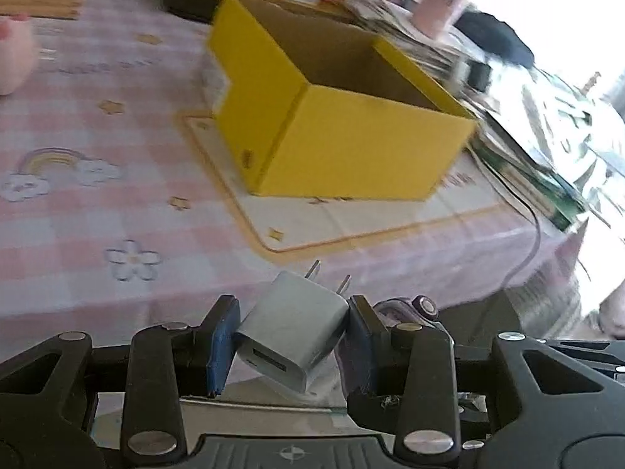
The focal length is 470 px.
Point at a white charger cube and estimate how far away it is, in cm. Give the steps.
Pixel: (294, 325)
Endpoints: (262, 374), (320, 285)
Apparent span = √((320 - 262)² + (374 - 285)²) = 106 px
Physical span ≈ 3.2 cm
Depth = focal length · physical span / apparent span = 470 · 3.2 / 106 = 14.2 cm
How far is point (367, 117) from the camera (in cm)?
40.7
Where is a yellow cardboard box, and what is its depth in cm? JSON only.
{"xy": [322, 107], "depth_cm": 37.8}
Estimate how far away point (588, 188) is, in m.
2.206
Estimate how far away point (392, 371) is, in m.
0.095
